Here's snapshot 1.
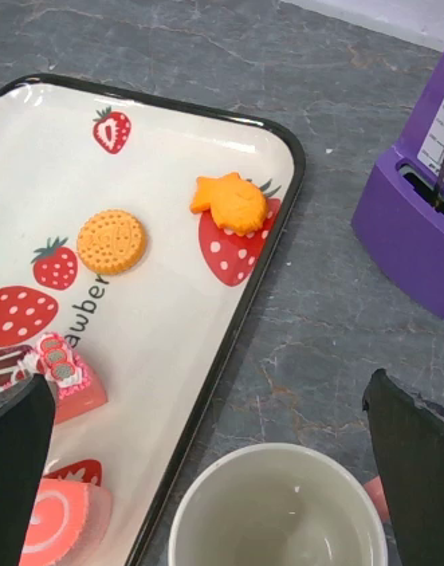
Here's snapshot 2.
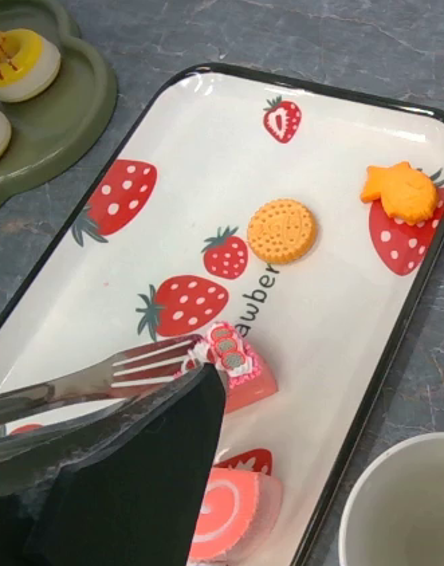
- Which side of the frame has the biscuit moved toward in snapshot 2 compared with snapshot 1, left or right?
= right
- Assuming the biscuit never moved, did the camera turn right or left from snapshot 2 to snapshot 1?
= right
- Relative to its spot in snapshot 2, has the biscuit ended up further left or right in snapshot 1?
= left
